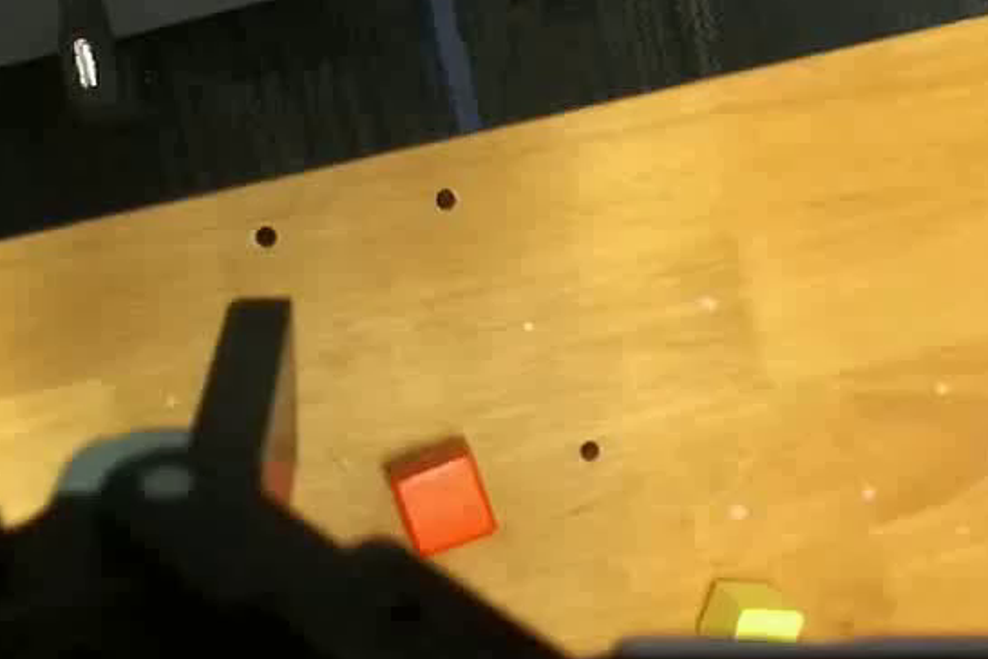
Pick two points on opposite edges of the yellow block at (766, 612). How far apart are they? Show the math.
Physical size ≈ 4.5 cm
Edges: (704, 607), (803, 615)
Apparent size = sqrt((803 - 704)^2 + (615 - 607)^2) = 99 px
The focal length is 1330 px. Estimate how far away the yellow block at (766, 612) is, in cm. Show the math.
Depth = focal length * physical size / apparent size = 1330 * 4.5 / 99 = 60.5 cm
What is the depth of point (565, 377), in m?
0.59
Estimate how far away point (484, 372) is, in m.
0.58
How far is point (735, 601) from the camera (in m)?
0.60
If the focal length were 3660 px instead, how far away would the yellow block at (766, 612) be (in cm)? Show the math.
Depth = focal length * physical size / apparent size = 3660 * 4.5 / 99 = 166.4 cm
